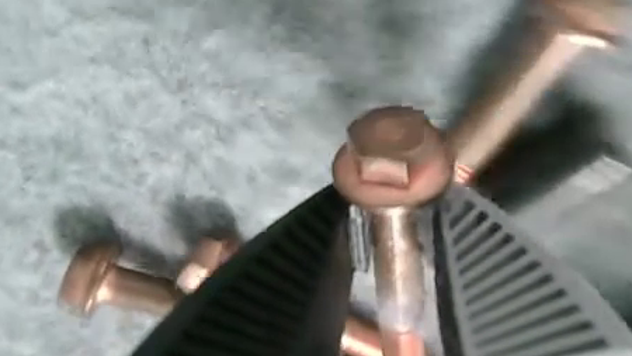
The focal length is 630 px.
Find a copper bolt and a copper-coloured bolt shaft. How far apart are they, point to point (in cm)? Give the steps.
Copper bolt: pixel (94, 280), depth ~ 15.2 cm
Copper-coloured bolt shaft: pixel (580, 11), depth ~ 11.5 cm
Difference in the image plane ~ 12.1 cm
Depth difference = 15.2 - 11.5 = 3.7 cm
Straight-line distance = sqrt(difference in the image plane**2 + depth difference**2) = sqrt(12.1**2 + 3.7**2) = 12.7 cm
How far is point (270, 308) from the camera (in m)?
0.091
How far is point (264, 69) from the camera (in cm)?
13.6
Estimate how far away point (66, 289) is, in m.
0.152
